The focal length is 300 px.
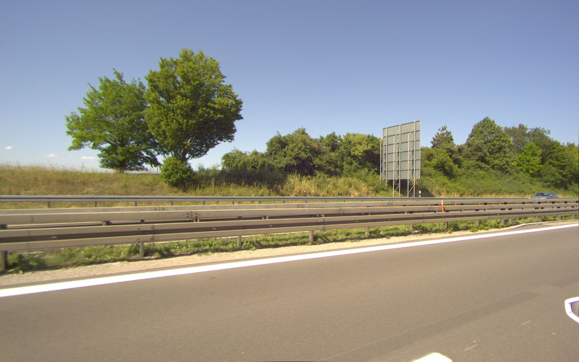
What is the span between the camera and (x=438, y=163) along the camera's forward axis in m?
45.1

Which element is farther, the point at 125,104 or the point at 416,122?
the point at 416,122

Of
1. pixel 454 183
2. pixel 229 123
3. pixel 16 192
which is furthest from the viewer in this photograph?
pixel 454 183

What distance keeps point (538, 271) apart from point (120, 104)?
3227cm

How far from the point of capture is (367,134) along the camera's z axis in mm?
37973

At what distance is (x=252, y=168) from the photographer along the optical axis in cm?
2664

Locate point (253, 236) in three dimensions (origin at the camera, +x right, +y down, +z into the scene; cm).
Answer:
(-104, 141, 814)

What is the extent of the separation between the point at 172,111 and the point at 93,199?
8.29 metres

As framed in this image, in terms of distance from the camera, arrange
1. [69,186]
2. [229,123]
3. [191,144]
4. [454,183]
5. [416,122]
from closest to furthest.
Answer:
[69,186] → [191,144] → [229,123] → [416,122] → [454,183]

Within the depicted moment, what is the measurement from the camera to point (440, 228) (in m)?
10.3

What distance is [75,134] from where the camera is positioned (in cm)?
2278

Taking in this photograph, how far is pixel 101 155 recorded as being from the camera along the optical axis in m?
23.2

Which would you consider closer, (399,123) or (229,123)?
(229,123)

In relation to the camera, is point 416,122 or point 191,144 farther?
point 416,122

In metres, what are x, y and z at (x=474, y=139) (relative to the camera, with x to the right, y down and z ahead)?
(32.15, -7.36, 52.17)

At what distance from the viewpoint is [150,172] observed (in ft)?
83.6

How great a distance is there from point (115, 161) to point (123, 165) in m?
2.33

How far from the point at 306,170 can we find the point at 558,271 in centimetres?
2628

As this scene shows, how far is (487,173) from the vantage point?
165ft

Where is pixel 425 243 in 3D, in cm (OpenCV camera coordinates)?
(348, 151, 773)

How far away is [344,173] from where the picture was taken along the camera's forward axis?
112ft

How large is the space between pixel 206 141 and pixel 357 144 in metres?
19.1

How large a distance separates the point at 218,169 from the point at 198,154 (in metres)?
7.62
